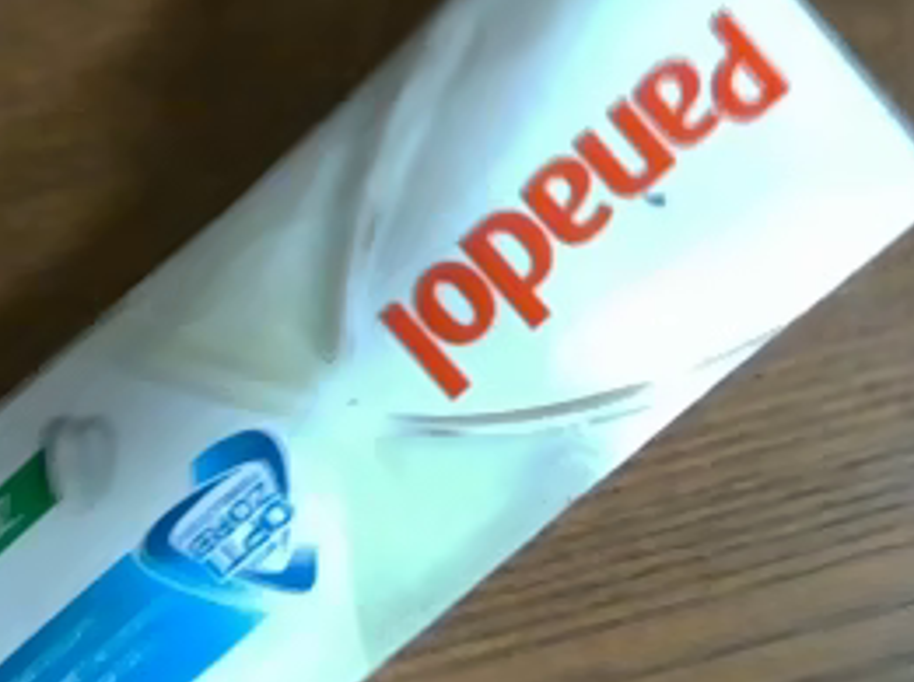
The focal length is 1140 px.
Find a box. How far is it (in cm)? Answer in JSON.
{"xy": [621, 166], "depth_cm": 11.7}
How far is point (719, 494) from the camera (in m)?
0.150
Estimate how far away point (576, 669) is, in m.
0.152
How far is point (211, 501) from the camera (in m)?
0.117
